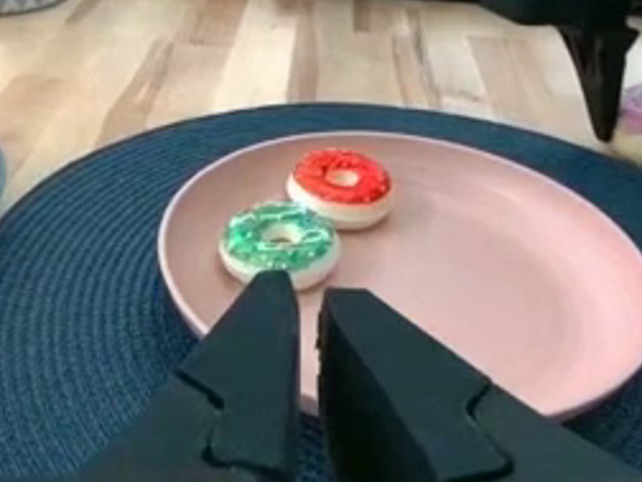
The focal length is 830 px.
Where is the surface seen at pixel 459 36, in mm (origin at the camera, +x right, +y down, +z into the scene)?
(111, -166, 671)

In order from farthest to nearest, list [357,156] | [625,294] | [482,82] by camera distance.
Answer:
[482,82]
[357,156]
[625,294]

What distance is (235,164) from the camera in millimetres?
386

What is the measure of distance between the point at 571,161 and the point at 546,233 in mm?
126

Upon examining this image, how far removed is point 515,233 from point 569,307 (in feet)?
0.18

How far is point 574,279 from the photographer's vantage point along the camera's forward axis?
0.36m

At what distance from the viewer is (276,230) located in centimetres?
35.9

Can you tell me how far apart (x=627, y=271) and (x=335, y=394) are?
0.28 metres

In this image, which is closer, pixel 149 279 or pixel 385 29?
pixel 149 279

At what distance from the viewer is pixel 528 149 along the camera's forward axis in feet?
1.66

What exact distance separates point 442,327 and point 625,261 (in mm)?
81

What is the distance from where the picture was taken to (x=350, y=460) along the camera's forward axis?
3.50 inches

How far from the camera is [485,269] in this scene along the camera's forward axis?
14.78 inches

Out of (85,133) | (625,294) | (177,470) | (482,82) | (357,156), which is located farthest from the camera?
(482,82)

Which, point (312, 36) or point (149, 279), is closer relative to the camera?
point (149, 279)

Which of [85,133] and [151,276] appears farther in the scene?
[85,133]

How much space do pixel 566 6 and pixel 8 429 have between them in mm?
347

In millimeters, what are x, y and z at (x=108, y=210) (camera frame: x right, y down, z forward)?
(-108, -16, 407)

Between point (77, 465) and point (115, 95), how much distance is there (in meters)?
0.32

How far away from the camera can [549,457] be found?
6.5 cm

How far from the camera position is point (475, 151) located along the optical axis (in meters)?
0.42

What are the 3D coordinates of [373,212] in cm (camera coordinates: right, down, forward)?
(2.3, -1.4, 38.7)

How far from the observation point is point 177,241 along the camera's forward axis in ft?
1.11
